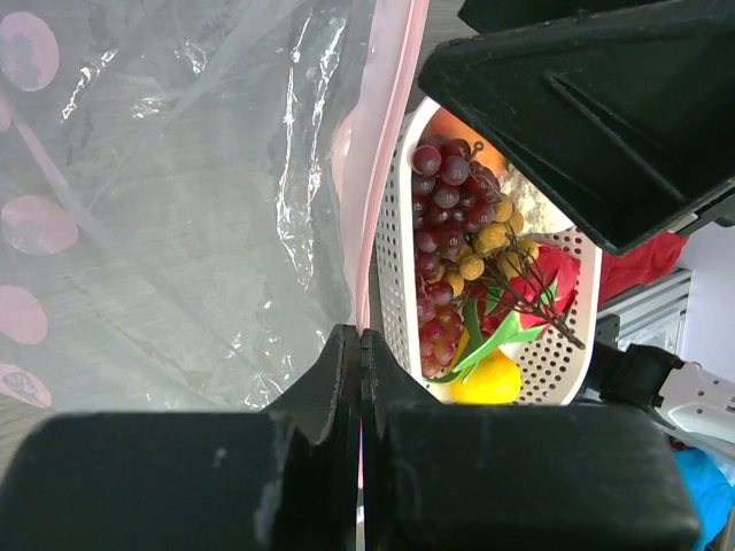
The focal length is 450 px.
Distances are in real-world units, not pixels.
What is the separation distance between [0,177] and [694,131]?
1.160ft

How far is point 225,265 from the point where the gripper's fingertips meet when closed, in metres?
0.243

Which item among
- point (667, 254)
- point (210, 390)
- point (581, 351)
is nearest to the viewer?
point (210, 390)

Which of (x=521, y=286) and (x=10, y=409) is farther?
(x=521, y=286)

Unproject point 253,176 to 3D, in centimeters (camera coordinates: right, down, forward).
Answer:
(-9.1, -8.0, 35.4)

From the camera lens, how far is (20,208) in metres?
0.288

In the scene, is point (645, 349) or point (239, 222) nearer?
point (239, 222)

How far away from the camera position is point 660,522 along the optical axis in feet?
0.097

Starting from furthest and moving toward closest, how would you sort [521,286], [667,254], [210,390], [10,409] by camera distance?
[667,254]
[521,286]
[210,390]
[10,409]

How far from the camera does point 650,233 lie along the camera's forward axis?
0.123 meters

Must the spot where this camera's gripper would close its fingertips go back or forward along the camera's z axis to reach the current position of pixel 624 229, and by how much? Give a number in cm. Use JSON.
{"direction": "back", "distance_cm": 2.0}

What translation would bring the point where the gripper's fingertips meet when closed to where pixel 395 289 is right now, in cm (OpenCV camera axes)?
(2.5, -0.9, 21.9)

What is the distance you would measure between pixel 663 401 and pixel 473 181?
35.8cm

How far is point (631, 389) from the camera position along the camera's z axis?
1.693 feet

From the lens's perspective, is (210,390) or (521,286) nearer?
(210,390)

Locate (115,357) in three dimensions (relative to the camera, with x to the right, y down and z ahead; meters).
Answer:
(-0.191, 0.060, 0.337)

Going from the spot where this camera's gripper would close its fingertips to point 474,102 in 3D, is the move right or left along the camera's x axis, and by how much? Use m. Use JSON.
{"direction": "right", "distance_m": 0.034}

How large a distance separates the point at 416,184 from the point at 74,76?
234 millimetres

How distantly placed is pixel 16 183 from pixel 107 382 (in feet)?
0.497

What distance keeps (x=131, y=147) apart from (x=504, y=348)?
1.433ft

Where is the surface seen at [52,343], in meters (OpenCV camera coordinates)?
(-0.223, 0.046, 0.314)

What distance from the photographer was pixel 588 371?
1.888 ft

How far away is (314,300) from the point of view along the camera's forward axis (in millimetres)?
400

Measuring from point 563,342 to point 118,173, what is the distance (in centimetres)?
46.8

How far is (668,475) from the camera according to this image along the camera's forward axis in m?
0.032

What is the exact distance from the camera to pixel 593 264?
46.4 centimetres

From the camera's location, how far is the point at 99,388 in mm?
334
